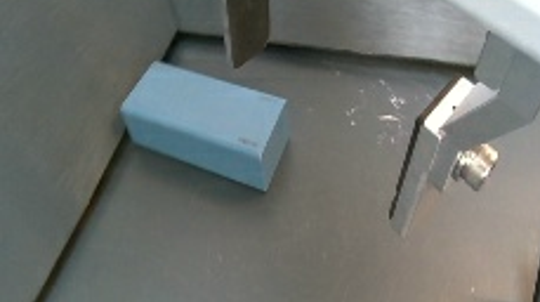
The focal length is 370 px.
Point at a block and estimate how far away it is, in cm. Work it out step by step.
Location: (232, 130)
Endpoints: (130, 97), (284, 148)
Size in pixels = sqrt((284 - 130)^2 + (148 - 97)^2) = 162 px
Real size: about 10.4 cm
Depth = focal length * real size / size in pixels = 370 * 10.4 / 162 = 23.8 cm
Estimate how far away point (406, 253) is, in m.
0.21
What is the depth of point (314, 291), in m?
0.20
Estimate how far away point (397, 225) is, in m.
0.14
